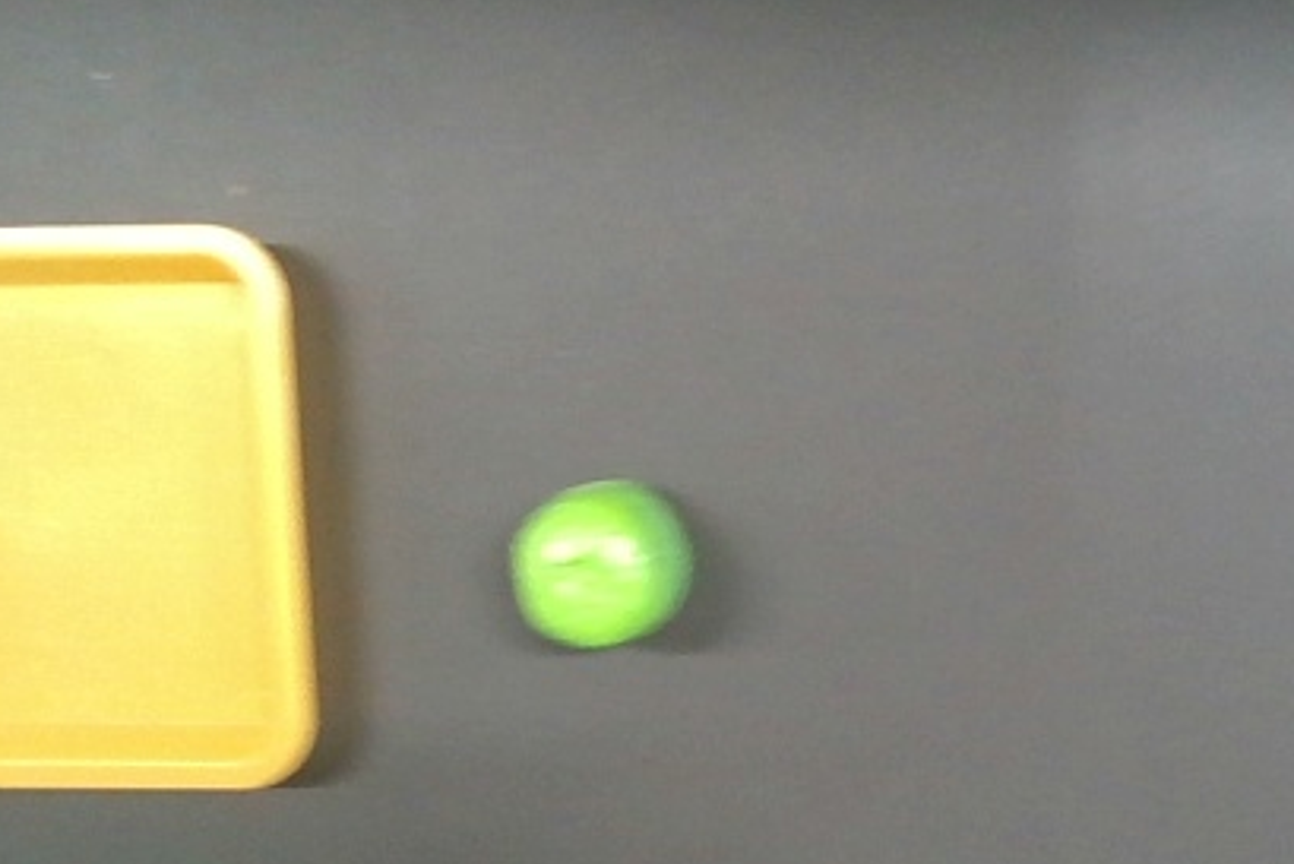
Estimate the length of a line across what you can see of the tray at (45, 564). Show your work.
Real size ≈ 26.2 cm
Edges: (49, 232), (49, 783)
Size in pixels = 783 − 232 = 551 px
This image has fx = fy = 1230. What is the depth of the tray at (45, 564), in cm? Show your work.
Distance = focal length × real size ÷ size in pixels = 1230 × 26.2 ÷ 551 = 58.5 cm
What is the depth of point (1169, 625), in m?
0.587
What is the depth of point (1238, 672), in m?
0.589
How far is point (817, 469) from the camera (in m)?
0.583
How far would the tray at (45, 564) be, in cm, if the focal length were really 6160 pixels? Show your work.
Distance = focal length × real size ÷ size in pixels = 6160 × 26.2 ÷ 551 = 292.9 cm
